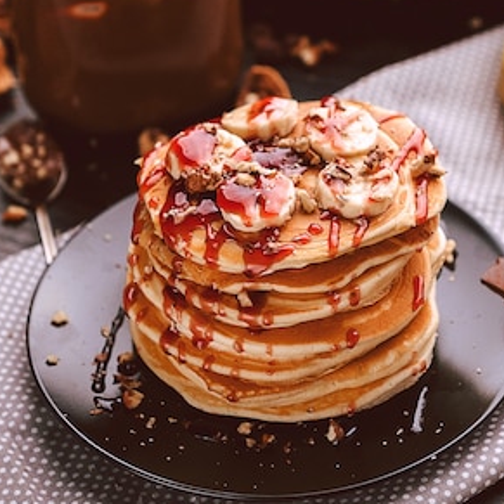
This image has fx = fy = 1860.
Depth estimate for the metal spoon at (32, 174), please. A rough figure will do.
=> It's 806 millimetres away.
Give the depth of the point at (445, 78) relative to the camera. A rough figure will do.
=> Close to 866 millimetres.
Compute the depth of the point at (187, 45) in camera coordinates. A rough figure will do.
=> Looks like 804 millimetres.
